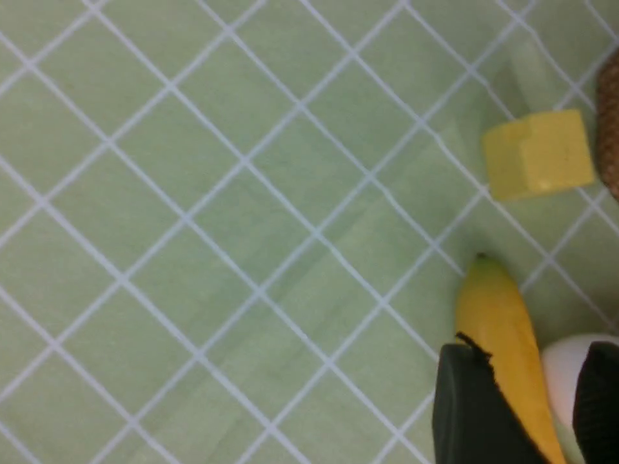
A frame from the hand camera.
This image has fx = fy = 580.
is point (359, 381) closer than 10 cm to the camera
no
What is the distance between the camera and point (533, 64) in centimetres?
~32.9 cm
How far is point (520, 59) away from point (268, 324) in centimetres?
~20.2 cm
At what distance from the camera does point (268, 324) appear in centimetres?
~28.4 cm
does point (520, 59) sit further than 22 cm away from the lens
yes
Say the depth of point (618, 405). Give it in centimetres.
~9.9 cm
